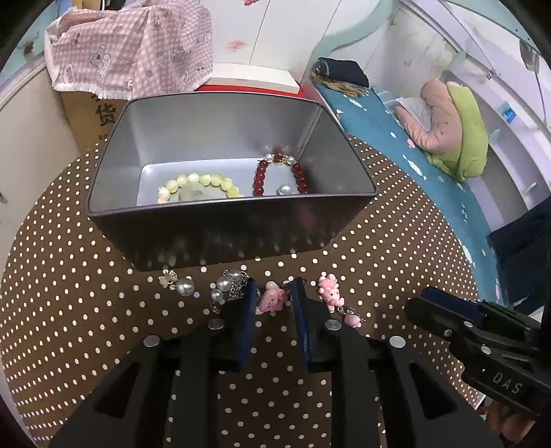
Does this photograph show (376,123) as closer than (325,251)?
No

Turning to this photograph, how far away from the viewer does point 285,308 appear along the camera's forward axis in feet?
0.44

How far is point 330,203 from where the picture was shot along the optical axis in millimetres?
99

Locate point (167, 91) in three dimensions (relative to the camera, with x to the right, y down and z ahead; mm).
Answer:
(-400, -516, 584)

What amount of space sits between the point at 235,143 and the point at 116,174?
0.331 ft

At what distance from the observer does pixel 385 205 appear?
209 millimetres

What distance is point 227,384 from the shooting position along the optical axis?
0.10 m

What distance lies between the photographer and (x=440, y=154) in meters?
0.96

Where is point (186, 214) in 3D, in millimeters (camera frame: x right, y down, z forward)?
(-35, -6, 79)

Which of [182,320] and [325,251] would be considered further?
[325,251]

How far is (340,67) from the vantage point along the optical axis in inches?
38.08

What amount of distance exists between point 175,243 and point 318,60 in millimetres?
1479

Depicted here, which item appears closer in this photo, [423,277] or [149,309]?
[149,309]

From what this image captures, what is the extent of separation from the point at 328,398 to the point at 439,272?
0.18m

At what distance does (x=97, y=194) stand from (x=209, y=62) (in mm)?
1225

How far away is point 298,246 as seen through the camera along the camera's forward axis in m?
0.14

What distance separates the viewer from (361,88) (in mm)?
1068

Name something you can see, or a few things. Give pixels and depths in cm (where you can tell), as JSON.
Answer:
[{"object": "yellow bead bracelet", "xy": [200, 184]}, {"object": "dark red bead bracelet", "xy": [279, 172]}, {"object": "grey metal box", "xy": [214, 227], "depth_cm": 9.4}]
